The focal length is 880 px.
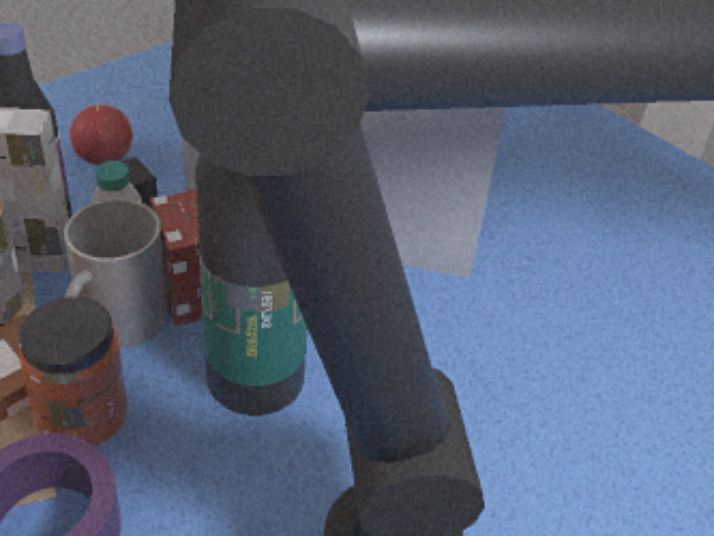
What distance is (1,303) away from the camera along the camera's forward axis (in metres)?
0.79

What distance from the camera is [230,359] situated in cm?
71.6

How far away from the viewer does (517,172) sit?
1.04 metres

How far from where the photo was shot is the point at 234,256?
63.5 centimetres

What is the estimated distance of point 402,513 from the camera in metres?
0.55

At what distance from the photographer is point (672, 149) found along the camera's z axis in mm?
1100

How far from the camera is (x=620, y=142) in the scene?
1.10 m
